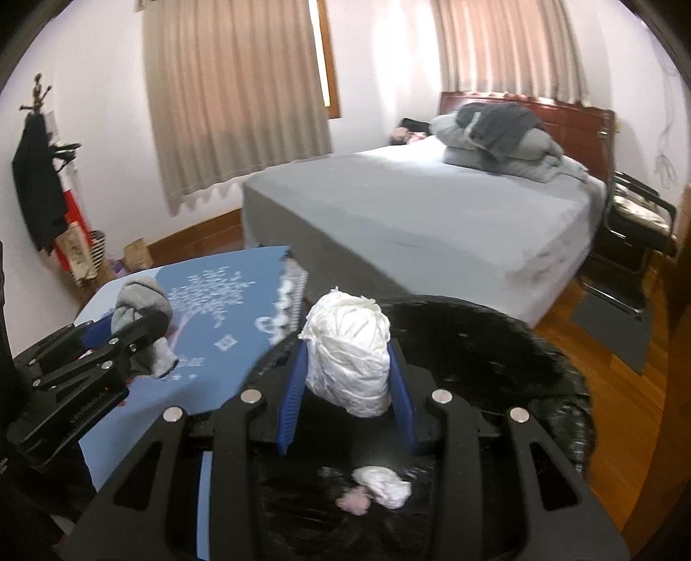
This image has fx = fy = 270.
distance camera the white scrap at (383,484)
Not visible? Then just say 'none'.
About 264 mm.

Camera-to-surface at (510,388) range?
Roughly 252 mm from the viewpoint.

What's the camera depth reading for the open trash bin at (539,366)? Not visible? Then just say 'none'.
Close to 216 mm.

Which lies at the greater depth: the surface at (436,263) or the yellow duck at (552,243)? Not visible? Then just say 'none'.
none

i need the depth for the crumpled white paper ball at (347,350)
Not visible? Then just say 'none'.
Looks like 105 mm.

